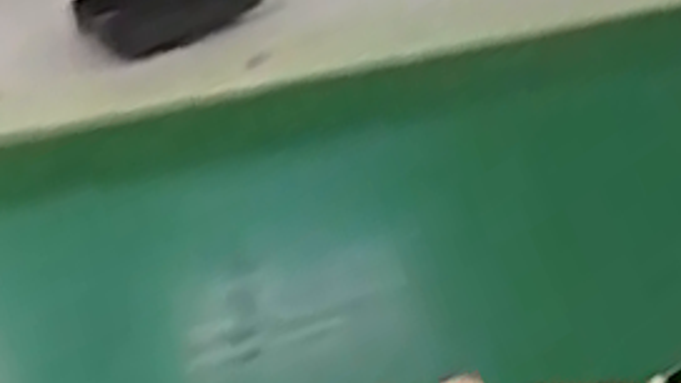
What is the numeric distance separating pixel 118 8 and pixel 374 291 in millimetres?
353

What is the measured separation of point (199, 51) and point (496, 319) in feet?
1.131

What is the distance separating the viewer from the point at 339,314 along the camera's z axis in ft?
3.672

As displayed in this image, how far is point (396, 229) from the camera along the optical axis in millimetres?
1077

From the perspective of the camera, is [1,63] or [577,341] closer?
[1,63]

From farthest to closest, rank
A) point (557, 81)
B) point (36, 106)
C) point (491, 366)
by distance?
point (491, 366) > point (557, 81) > point (36, 106)

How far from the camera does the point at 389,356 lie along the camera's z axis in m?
1.118

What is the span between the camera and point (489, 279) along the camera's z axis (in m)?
1.065

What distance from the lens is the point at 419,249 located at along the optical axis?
107.9cm

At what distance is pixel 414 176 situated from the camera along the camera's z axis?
1048 mm

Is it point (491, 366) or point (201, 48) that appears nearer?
point (201, 48)

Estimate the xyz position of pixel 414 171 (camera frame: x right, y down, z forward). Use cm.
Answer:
(5.1, -1.4, 104.7)

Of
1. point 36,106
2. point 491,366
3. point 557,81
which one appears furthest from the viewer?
point 491,366

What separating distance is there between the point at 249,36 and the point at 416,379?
352mm

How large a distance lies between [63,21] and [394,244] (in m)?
0.332

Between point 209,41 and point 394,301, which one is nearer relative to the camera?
point 209,41

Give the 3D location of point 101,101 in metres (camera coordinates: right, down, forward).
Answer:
(-0.126, -0.048, 0.803)

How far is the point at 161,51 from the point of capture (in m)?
0.841

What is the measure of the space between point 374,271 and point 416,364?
7.7 centimetres

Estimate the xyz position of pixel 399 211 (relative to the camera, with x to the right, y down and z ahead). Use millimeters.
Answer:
(42, 14, 1070)

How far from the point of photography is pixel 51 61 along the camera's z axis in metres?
0.828

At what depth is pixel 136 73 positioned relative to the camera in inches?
32.42

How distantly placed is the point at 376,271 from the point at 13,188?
0.428 metres
